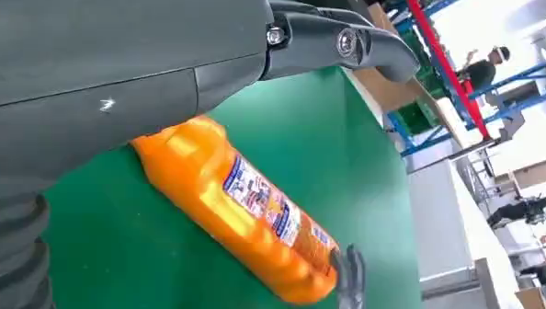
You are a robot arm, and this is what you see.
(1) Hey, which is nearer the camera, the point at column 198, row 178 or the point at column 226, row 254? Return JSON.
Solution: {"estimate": "point at column 198, row 178"}
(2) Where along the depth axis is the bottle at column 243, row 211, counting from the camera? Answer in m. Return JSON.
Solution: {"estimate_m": 0.344}
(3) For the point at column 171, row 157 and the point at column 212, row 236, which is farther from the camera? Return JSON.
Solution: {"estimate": "point at column 212, row 236"}
